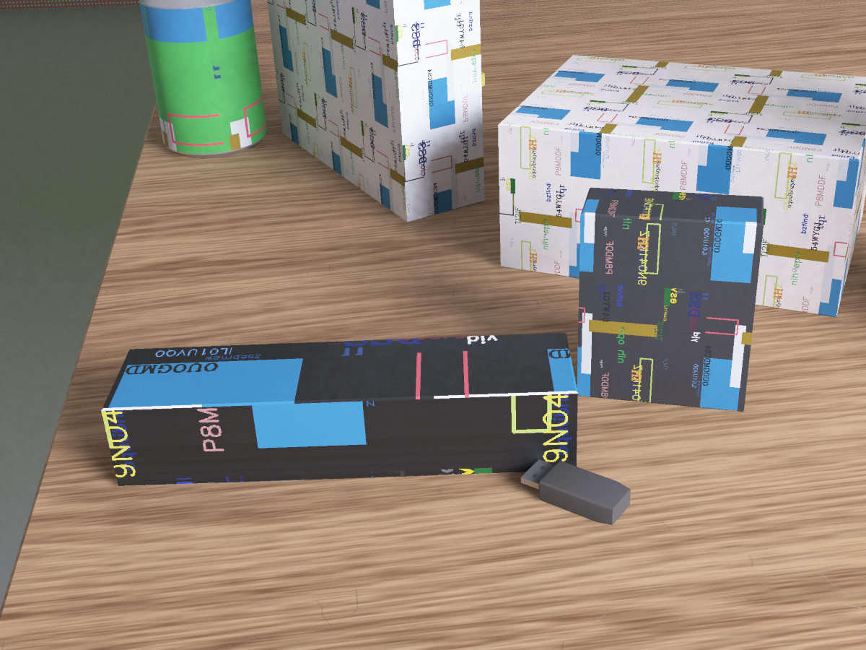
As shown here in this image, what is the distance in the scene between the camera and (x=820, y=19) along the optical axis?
1034mm

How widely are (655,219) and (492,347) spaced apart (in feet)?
0.28

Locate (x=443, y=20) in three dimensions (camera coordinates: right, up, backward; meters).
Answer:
(0.006, 0.172, -0.640)

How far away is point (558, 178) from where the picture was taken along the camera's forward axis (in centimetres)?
58.8

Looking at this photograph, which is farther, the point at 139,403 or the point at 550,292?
the point at 550,292

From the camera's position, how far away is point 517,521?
1.437ft

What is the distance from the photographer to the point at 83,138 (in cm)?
284.9

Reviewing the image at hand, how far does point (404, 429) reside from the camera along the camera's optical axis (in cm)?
45.4

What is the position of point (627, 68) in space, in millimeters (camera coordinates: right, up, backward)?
(113, 148, -657)

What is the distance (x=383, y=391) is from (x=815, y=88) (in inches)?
12.46

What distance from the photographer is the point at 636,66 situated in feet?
2.17

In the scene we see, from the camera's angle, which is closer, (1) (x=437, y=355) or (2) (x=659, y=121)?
(1) (x=437, y=355)

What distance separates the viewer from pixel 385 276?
625 mm

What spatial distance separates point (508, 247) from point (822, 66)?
1.423ft

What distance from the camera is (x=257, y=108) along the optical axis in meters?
0.80

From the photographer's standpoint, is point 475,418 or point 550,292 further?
point 550,292

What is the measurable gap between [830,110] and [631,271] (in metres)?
0.18

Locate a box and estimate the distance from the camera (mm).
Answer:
[667,296], 476 mm
